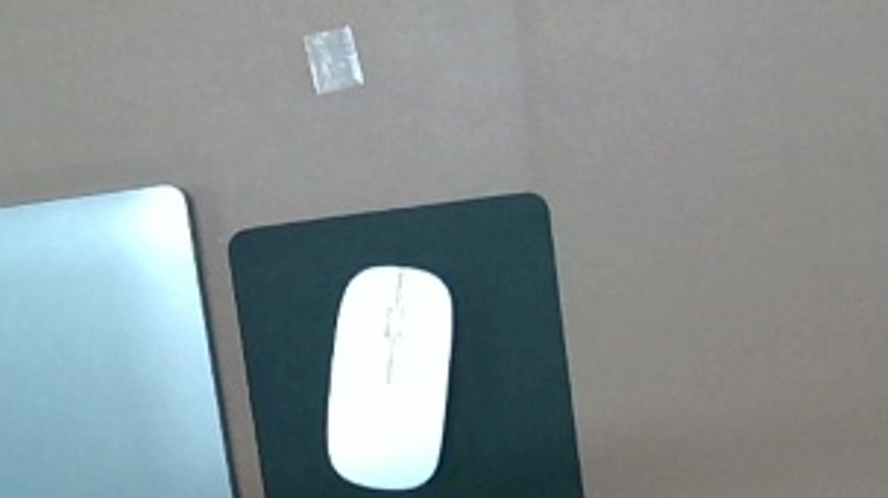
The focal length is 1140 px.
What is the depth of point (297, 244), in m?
0.572
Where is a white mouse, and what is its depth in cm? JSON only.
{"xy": [391, 358], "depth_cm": 56.7}
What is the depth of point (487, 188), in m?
0.569
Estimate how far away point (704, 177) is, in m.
0.567
